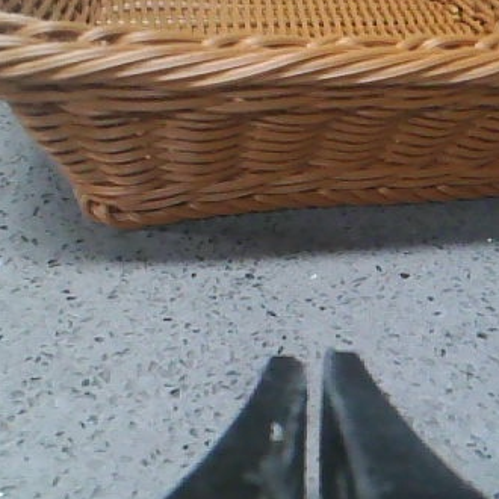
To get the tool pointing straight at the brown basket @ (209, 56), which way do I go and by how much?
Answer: 0.022 m to the left, then 0.050 m up
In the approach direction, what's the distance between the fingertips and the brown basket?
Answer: Roughly 0.072 m
